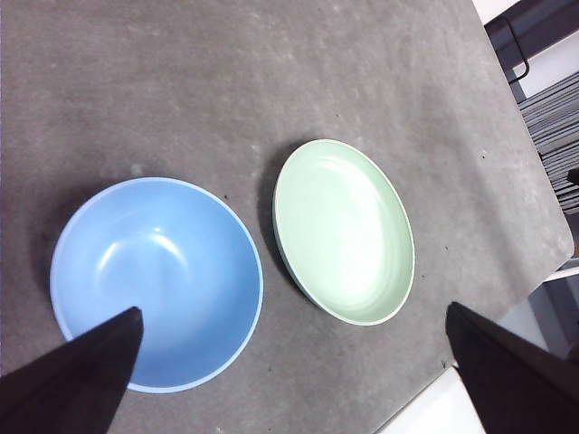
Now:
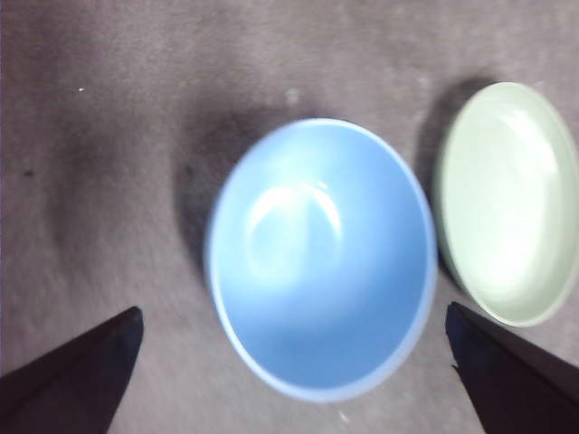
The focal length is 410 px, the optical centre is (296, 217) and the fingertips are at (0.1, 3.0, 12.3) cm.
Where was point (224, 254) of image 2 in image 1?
[71, 296]
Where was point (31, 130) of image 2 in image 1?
out of view
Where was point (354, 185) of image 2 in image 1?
[191, 229]
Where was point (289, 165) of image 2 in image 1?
[127, 219]
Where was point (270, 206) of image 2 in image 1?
[115, 254]
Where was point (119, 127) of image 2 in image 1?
out of view
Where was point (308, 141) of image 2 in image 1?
[139, 196]
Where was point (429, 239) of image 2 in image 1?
[258, 262]
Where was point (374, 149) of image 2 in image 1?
[198, 198]
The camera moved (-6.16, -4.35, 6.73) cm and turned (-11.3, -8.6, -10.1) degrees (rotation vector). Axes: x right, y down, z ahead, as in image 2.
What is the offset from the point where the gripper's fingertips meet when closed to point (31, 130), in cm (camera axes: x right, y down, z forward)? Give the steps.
Same point in image 1: out of view, so can't triangulate
Depth by eye ~ 18.9 cm
Right of the camera = (x - centre x) * depth / focal length = (31 - 296) * 18.9 / 410 = -12.2 cm
Down from the camera = (y - centre y) * depth / focal length = (130 - 217) * 18.9 / 410 = -4.0 cm
From the fingertips = (right, down, depth) - fingertips = (-12.2, -4.0, 18.9) - (0.1, 3.0, 12.3) = (-12.3, -7.0, 6.6) cm
Between the fingers? no
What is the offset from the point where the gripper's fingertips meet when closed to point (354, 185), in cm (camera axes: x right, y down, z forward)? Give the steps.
Same point in image 1: (191, 229)
Lens distortion: small
Corrected for the turn = (191, 229) rotated by (11.3, 8.6, 10.1) degrees = (260, 135)
Shift in x = 260 - 354 = -94 px
Pixels from centre = 260 - 296 = -36 px
Depth = (focal length * move right - pixels from centre * move ahead) / shift = (410 * (-6.16) - (-36) * 6.73) / (-94) = (-2525.6 - (-242.28)) / (-94) = -2283.32 / (-94) = 24.3 cm
Right of the camera = (x - centre x) * depth / focal length = (354 - 296) * 24.3 / 410 = 3.4 cm
Down from the camera = (y - centre y) * depth / focal length = (185 - 217) * 24.3 / 410 = -1.9 cm
From the fingertips = (right, down, depth) - fingertips = (3.4, -1.9, 24.3) - (0.1, 3.0, 12.3) = (3.3, -4.9, 12.0) cm
Between the fingers? no
